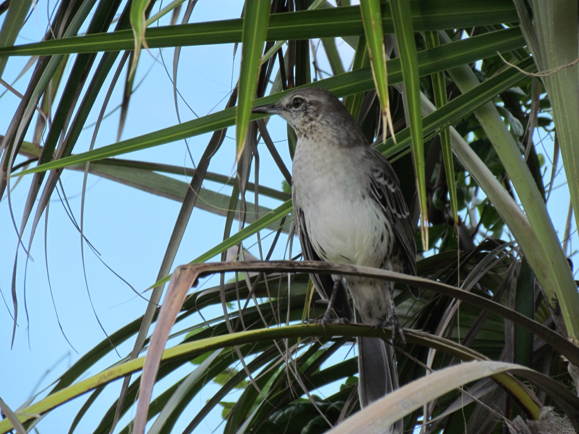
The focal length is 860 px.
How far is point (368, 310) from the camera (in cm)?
63.6
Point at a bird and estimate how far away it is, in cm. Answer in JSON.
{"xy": [350, 223], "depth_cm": 59.0}
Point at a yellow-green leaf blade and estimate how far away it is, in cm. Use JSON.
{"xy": [445, 133], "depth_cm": 48.6}
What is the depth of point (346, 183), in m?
0.592
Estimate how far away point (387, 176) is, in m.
0.614
